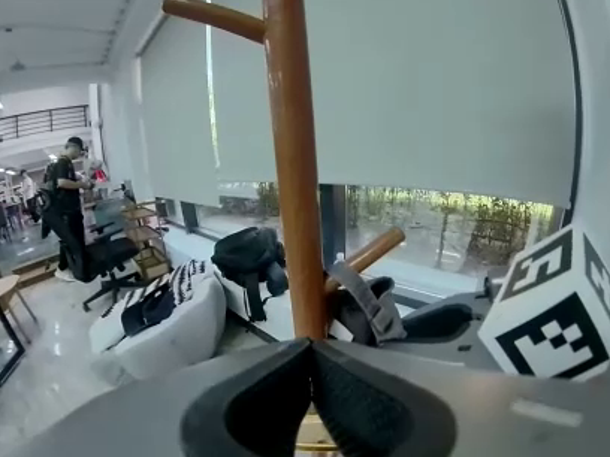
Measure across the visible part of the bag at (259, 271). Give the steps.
True size ≈ 38.1 cm
Edges: (235, 233), (275, 295)
Size in the image = √((275 - 235)² + (295 - 233)²) = 74 px
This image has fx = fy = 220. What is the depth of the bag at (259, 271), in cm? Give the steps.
Distance from the camera = focal length · true size / size in the image = 220 · 38.1 / 74 = 113.3 cm
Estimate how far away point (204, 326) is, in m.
1.061
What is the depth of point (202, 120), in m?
1.429
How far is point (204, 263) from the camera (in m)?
1.344
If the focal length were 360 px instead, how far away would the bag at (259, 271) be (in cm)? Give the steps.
Distance from the camera = focal length · true size / size in the image = 360 · 38.1 / 74 = 185.4 cm
